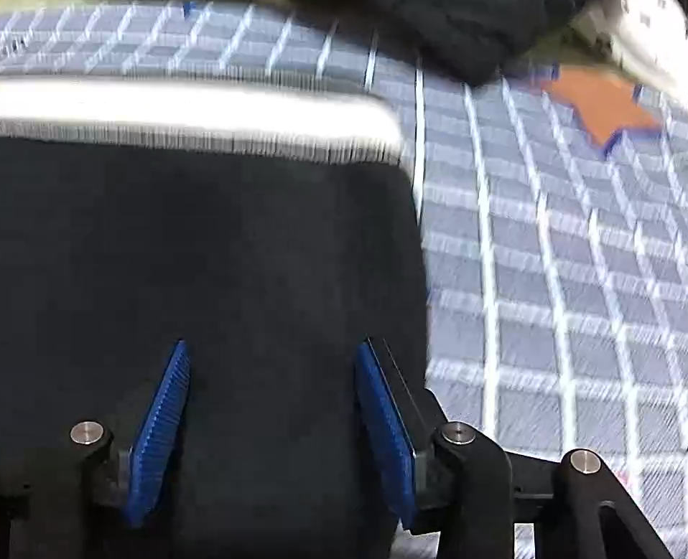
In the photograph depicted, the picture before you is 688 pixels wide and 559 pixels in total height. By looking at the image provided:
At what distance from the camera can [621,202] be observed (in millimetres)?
283

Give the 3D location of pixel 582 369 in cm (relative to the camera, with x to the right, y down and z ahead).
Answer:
(12.0, 4.7, 19.6)

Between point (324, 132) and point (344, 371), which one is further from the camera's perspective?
point (324, 132)

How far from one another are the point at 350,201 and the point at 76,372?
0.376ft

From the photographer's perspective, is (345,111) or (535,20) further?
(535,20)

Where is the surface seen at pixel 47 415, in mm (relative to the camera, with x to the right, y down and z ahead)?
(-93, 47, 115)

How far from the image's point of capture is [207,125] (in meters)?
0.18

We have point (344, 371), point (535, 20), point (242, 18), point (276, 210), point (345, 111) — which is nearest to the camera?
point (344, 371)

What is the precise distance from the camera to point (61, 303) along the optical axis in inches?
5.32

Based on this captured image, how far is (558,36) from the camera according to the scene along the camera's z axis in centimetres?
49.4

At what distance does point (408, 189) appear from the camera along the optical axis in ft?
0.56

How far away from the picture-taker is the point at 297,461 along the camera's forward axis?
11.4cm

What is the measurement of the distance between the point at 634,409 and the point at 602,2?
21.28 inches

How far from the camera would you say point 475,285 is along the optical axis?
0.22 meters

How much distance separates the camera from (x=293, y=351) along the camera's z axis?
131 mm

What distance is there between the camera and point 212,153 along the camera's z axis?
0.565 ft

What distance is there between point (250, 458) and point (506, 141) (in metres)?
0.28

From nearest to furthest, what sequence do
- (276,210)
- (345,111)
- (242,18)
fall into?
(276,210), (345,111), (242,18)

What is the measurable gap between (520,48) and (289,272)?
0.34 meters

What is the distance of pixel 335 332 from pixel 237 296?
0.03 meters

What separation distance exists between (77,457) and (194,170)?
130mm

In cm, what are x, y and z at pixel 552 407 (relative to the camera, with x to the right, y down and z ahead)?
(9.7, 5.9, 18.1)

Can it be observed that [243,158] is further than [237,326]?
Yes
